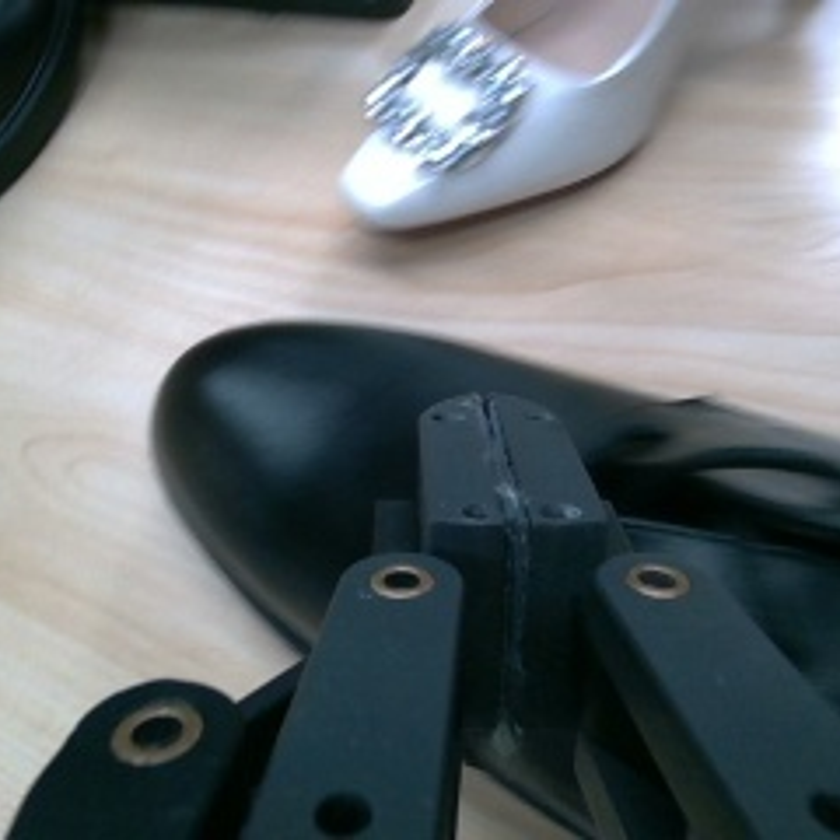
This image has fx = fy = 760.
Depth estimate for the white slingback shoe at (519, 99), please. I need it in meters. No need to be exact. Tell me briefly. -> The depth of the white slingback shoe at (519, 99) is 0.24 m.
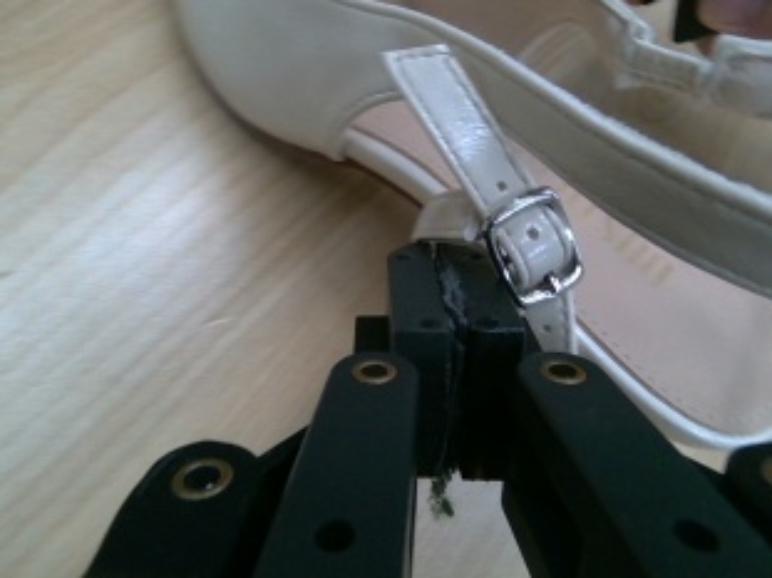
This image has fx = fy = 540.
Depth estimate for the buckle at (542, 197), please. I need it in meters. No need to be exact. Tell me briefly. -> The depth of the buckle at (542, 197) is 0.09 m.
